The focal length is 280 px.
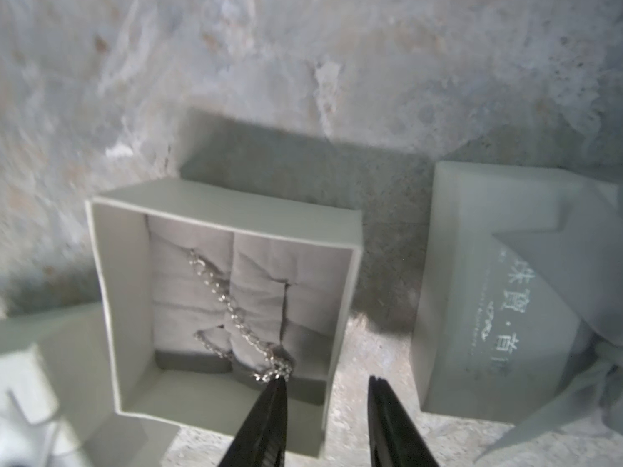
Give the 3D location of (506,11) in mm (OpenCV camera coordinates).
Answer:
(56, -59, 78)

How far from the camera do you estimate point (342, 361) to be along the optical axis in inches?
4.67

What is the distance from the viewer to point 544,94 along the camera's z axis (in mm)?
82

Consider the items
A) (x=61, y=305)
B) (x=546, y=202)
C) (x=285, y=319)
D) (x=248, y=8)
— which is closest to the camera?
(x=546, y=202)

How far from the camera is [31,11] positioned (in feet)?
0.326

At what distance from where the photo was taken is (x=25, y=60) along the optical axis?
0.104 meters

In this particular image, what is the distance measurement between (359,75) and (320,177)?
0.106 feet

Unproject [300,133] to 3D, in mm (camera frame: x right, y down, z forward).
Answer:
(-3, -32, 96)

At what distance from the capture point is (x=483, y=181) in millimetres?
71

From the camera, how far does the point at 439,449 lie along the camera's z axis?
123mm

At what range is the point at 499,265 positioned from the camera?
7.3cm

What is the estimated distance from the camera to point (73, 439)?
101 millimetres

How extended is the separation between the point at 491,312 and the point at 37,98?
0.169 metres

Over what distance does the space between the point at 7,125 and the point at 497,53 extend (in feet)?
0.575

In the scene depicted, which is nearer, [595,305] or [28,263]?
[595,305]

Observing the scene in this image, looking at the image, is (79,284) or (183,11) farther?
(79,284)

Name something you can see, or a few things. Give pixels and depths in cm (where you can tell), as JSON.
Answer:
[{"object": "open box", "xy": [122, 299]}, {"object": "worktop", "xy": [44, 96], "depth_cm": 10.7}, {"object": "grey cushion", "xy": [183, 299], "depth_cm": 11.2}]
